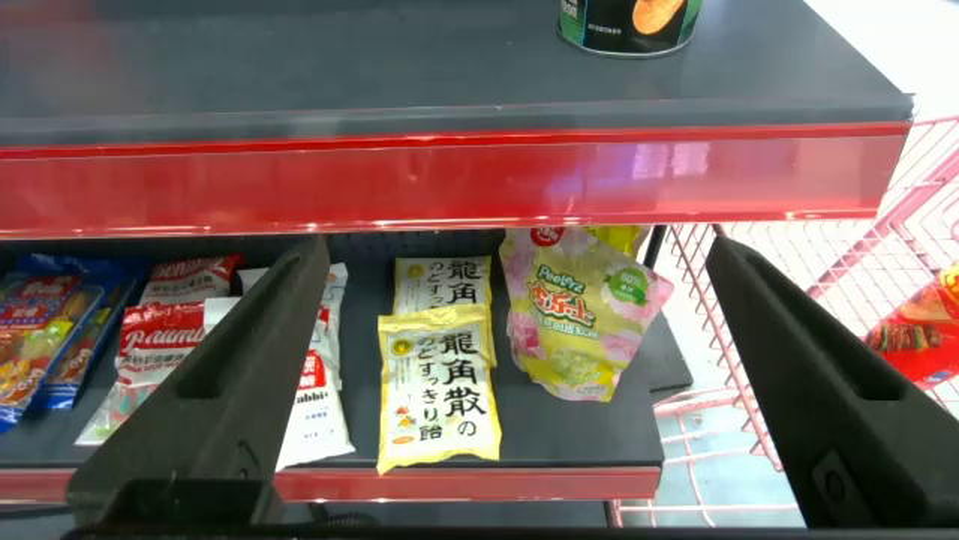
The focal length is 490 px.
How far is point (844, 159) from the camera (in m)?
0.204
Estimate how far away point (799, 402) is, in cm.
8.3
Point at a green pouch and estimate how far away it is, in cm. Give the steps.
Position in the image: (577, 323)
Opposite edges: (505, 275), (635, 350)
Span in pixels = √((635 - 505)² + (350 - 275)²) = 150 px
Physical span ≈ 14.4 cm
Depth = focal length × physical span / span in pixels = 490 × 14.4 / 150 = 47.0 cm
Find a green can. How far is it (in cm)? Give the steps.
Position in the image: (630, 23)
Opposite edges: (559, 29), (693, 29)
Span in pixels = 693 - 559 = 134 px
Physical span ≈ 6.2 cm
Depth = focal length × physical span / span in pixels = 490 × 6.2 / 134 = 22.7 cm
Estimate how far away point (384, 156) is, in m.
0.201
